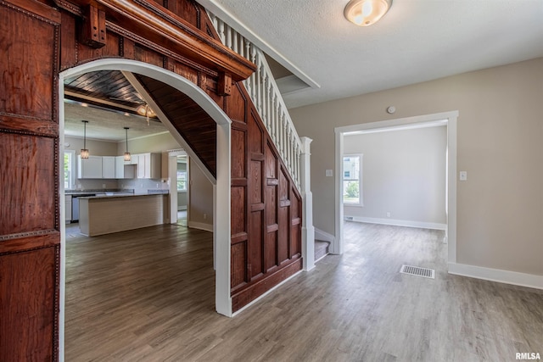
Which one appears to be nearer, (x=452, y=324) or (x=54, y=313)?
(x=54, y=313)

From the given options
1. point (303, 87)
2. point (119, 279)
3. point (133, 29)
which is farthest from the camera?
point (303, 87)

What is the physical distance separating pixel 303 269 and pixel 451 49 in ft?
10.1

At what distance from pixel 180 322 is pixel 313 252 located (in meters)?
2.02

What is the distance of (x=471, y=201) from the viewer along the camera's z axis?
3.25 metres

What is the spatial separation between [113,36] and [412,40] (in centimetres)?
257

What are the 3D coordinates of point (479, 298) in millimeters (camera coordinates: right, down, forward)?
(2166, 1227, 2635)

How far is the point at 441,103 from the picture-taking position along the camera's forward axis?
11.1ft

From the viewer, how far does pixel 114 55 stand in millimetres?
1495

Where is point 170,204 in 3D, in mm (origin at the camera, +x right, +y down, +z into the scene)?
(-2783, 658, 7012)

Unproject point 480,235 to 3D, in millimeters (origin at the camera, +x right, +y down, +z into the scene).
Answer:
(2641, 686, 3199)

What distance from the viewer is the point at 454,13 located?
2.09 m

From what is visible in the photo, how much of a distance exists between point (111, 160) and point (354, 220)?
25.1ft

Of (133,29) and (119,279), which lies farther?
(119,279)

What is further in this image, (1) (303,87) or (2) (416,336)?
(1) (303,87)

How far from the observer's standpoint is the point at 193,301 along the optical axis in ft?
8.57

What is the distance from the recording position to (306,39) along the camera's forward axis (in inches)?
98.4

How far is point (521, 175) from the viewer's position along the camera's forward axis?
2.98 metres

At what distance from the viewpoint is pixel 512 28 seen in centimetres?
229

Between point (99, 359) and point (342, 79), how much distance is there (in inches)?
149

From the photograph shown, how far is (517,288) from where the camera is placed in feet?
9.41

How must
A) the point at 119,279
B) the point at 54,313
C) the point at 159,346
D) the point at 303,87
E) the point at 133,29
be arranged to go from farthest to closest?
the point at 303,87 > the point at 119,279 > the point at 159,346 > the point at 133,29 > the point at 54,313

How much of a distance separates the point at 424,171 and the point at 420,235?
1.63 metres
